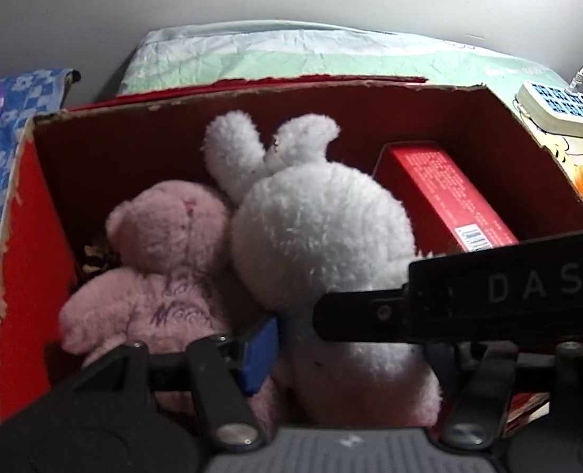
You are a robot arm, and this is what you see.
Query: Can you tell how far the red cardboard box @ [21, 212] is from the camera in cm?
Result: 14.0 cm.
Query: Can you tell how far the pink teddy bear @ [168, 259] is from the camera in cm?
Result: 15.8 cm.
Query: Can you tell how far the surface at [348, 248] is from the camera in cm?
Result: 14.0 cm.
